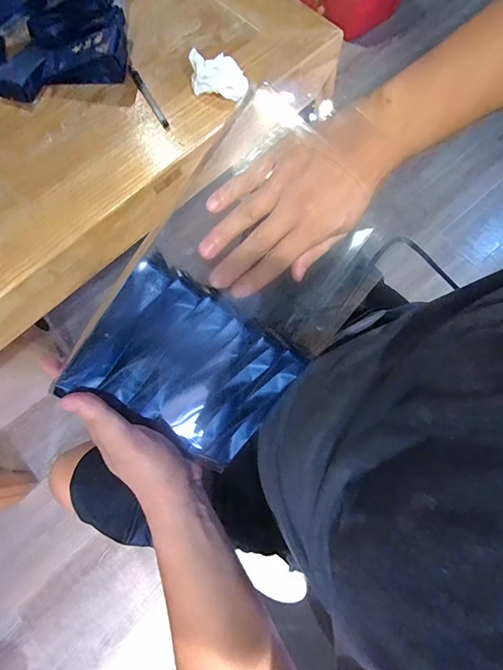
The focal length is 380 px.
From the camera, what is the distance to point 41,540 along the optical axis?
1.12m

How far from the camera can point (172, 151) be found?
55.1cm

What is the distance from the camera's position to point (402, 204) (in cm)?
134.3

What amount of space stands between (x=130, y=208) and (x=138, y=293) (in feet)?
1.07

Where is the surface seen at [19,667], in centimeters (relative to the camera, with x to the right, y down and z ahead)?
(-60.2, 86.6, 99.4)

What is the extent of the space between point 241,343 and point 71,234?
358 mm

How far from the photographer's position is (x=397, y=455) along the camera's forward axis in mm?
265

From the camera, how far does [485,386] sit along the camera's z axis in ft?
0.73

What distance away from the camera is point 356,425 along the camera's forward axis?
32.2 centimetres

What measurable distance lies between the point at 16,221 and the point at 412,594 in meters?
0.61

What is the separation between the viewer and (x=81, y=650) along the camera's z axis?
3.293 feet

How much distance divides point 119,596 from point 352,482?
1.05 meters

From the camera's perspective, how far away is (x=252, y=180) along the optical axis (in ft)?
1.00

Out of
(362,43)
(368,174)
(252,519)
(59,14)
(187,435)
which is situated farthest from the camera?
(362,43)

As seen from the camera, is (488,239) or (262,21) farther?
(488,239)

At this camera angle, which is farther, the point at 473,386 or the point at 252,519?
the point at 252,519

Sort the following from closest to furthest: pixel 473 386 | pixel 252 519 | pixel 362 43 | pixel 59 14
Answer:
pixel 473 386 < pixel 252 519 < pixel 59 14 < pixel 362 43

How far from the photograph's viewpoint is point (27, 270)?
518 millimetres

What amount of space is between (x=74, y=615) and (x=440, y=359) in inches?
46.90

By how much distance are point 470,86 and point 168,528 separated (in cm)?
42.0

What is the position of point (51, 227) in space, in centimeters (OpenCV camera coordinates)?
(-27.9, -15.0, 53.3)

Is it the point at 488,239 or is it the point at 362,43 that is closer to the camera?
the point at 488,239

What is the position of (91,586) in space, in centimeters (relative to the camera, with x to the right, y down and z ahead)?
(-42.6, 66.9, 101.7)
